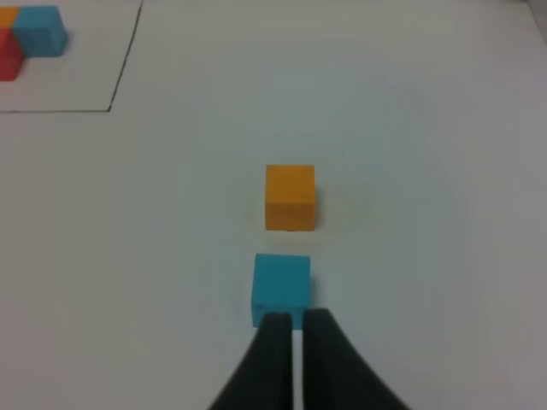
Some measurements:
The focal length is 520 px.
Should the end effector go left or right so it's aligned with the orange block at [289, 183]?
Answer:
right
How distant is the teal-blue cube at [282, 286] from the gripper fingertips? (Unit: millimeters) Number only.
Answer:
251
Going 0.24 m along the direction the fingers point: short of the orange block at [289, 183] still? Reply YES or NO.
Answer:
YES.
